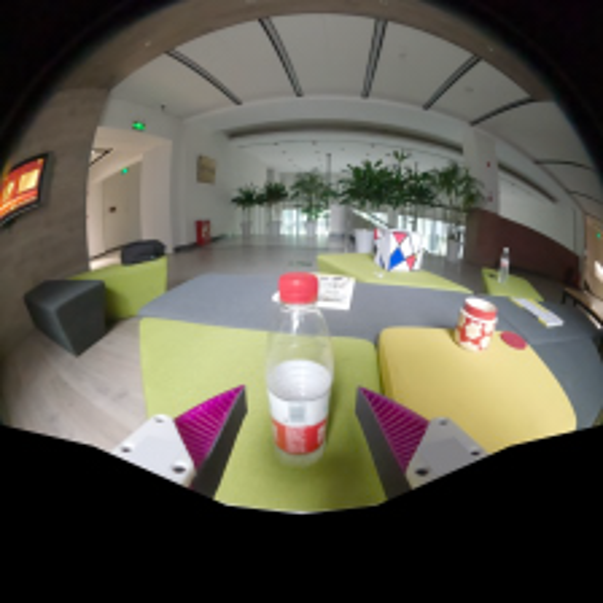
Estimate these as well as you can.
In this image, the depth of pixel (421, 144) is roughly 461.9 cm.
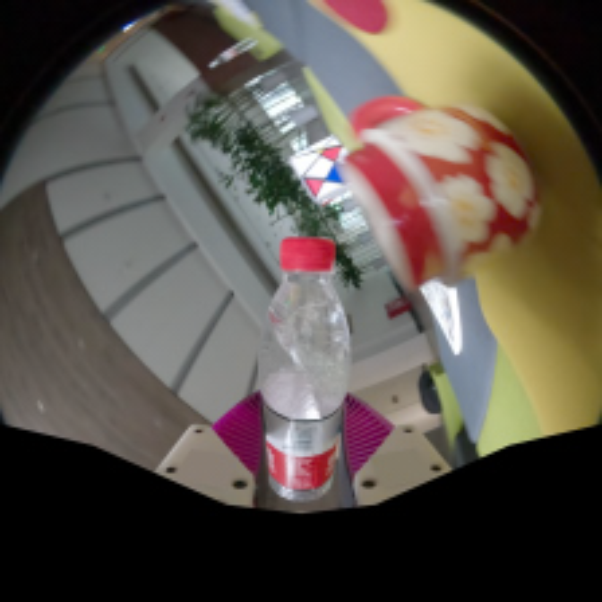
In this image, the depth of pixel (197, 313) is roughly 348.9 cm.
